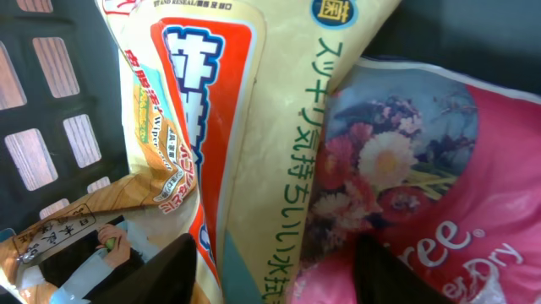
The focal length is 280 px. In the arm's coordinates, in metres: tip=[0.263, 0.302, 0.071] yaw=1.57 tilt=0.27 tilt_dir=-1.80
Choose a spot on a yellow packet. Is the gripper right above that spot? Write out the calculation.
Yellow packet: at (246, 127)
Where the gripper would land: (268, 249)
Gap right in the image ~ -0.005 m
Gap up in the image ~ 0.046 m
Image right, in the arm's axes = (cos(yaw), sin(yaw)) = (cos(1.57), sin(1.57)) = (0.001, 1.000)
Image up, in the arm's axes = (-sin(yaw), cos(yaw)) = (-1.000, 0.001)
Move = gap right * image right + gap up * image up = -0.005 * (0.001, 1.000) + 0.046 * (-1.000, 0.001) = (-0.046, -0.005) m
New position = tip + move = (0.263, 0.302) + (-0.046, -0.005) = (0.217, 0.297) m
Length of the move = sqrt((-0.046)**2 + (-0.005)**2) = 0.046 m
Lined up (within 0.02 m)? 0.046 >= 0.02, so no
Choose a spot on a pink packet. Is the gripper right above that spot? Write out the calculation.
Pink packet: at (423, 186)
Where the gripper would land: (268, 249)
Gap right in the image ~ 0.043 m
Gap up in the image ~ 0.032 m
Image right, in the arm's axes = (cos(yaw), sin(yaw)) = (cos(1.57), sin(1.57)) = (0.001, 1.000)
Image up, in the arm's axes = (-sin(yaw), cos(yaw)) = (-1.000, 0.001)
Move = gap right * image right + gap up * image up = 0.043 * (0.001, 1.000) + 0.032 * (-1.000, 0.001) = (-0.032, 0.043) m
New position = tip + move = (0.263, 0.302) + (-0.032, 0.043) = (0.231, 0.345) m
Length of the move = sqrt((-0.032)**2 + 0.043**2) = 0.054 m
Lined up (within 0.02 m)? 0.054 >= 0.02, so no
